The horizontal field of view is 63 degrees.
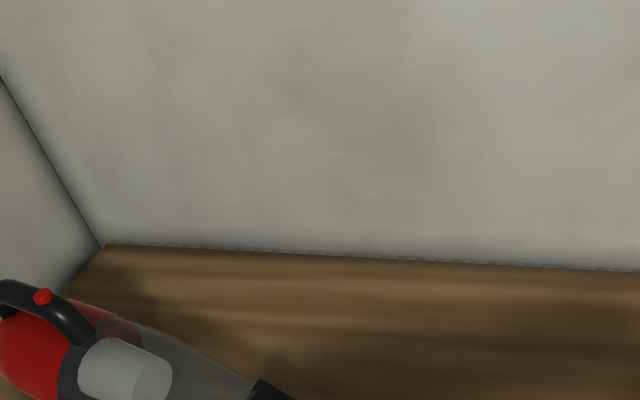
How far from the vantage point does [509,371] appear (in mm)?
496

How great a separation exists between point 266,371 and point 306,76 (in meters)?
0.312

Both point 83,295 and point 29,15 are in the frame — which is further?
point 83,295

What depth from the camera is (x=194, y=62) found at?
56.3 centimetres

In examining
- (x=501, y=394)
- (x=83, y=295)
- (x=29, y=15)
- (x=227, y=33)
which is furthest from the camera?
(x=83, y=295)

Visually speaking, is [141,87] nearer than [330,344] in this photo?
No

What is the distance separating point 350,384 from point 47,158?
523 mm

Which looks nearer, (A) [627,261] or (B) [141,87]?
(A) [627,261]

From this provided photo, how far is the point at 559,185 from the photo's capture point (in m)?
0.527

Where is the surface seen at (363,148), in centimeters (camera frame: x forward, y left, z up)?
(56.8, -4.7, 5.6)

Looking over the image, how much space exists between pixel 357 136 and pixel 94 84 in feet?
1.064

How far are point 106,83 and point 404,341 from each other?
45.2 centimetres

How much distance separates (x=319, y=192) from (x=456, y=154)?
0.170m

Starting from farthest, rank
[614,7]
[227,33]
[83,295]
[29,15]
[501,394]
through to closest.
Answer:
1. [83,295]
2. [29,15]
3. [227,33]
4. [501,394]
5. [614,7]

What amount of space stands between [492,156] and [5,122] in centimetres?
59.8

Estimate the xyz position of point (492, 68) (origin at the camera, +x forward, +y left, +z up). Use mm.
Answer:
(475, -157, 120)

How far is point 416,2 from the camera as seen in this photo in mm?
459

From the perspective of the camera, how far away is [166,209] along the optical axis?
0.723m

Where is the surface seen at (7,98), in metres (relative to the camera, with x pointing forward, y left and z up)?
(0.669, 0.402, 0.131)

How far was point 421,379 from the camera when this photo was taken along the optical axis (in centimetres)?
50.7

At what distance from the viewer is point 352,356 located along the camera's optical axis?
0.545 m

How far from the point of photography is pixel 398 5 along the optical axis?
46.5 cm

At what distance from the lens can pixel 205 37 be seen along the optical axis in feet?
1.774
